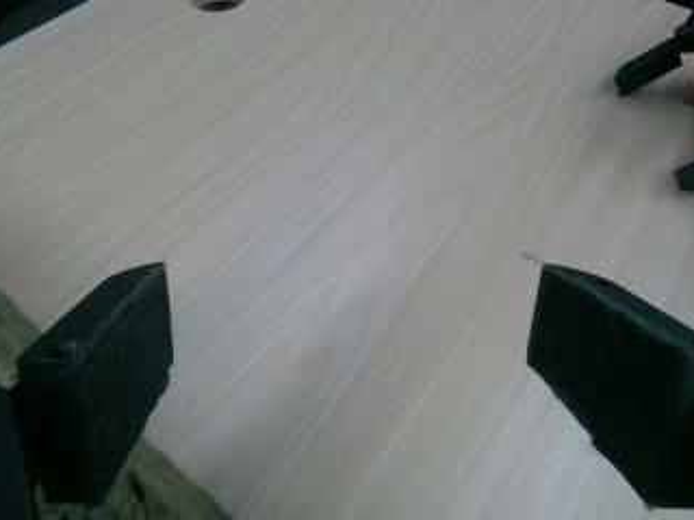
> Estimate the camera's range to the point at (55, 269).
257mm
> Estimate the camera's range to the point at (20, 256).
259mm
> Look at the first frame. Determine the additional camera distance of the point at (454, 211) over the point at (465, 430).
70mm
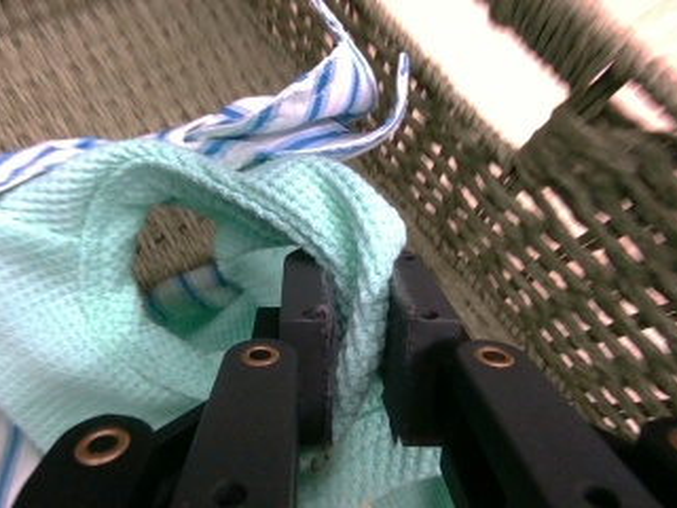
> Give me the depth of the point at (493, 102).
250mm
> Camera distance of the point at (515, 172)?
147mm
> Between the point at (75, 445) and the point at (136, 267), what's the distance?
141mm
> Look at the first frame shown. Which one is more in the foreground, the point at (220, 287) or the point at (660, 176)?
the point at (220, 287)
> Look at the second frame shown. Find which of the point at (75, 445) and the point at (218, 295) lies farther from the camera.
the point at (218, 295)
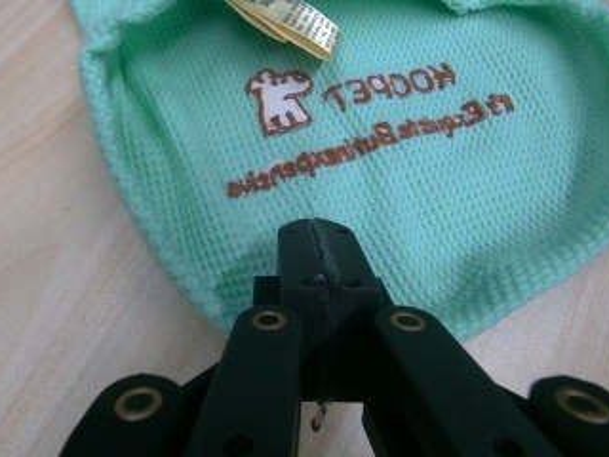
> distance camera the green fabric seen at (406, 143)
129mm
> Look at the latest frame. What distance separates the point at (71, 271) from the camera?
107mm
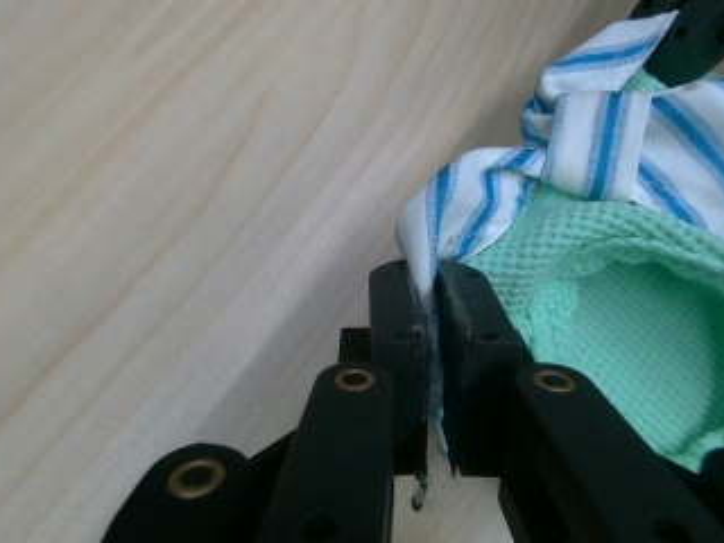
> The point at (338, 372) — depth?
73mm
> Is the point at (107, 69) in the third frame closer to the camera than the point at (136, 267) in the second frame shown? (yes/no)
yes
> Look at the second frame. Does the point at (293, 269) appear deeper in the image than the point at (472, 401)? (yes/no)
yes
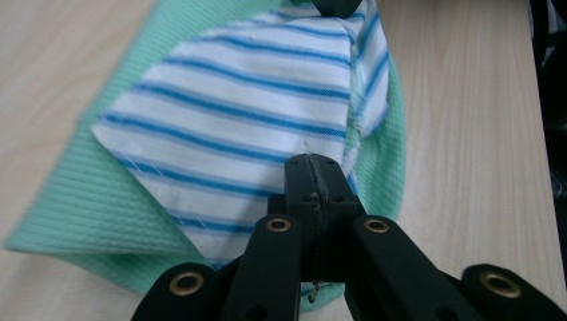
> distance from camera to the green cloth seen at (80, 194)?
98mm
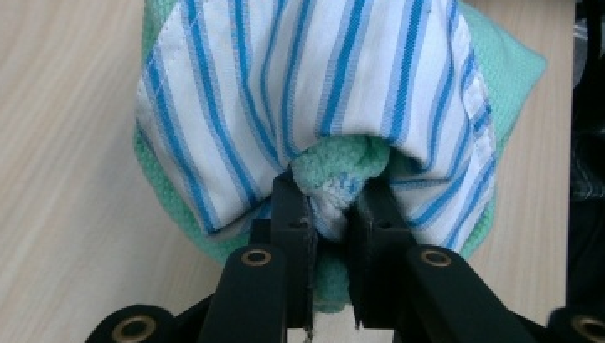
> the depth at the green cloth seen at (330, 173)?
87mm
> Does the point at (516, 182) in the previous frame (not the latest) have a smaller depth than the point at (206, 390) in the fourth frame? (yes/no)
no
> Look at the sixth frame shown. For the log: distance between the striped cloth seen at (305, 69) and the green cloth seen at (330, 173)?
25mm
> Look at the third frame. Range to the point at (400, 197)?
123mm
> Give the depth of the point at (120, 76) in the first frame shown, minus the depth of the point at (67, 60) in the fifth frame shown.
196mm
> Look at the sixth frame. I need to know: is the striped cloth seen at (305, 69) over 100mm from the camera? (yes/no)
no
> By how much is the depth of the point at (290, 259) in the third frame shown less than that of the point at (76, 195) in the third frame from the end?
68mm
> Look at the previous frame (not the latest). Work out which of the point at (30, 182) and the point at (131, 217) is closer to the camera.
the point at (131, 217)
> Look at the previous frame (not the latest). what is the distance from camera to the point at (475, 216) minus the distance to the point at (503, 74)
-44mm
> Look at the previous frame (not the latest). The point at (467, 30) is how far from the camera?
202mm
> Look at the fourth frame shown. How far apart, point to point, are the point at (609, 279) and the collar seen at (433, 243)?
55mm
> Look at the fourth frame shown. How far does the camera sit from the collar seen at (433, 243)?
104mm
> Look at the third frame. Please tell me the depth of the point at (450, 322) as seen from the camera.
107mm
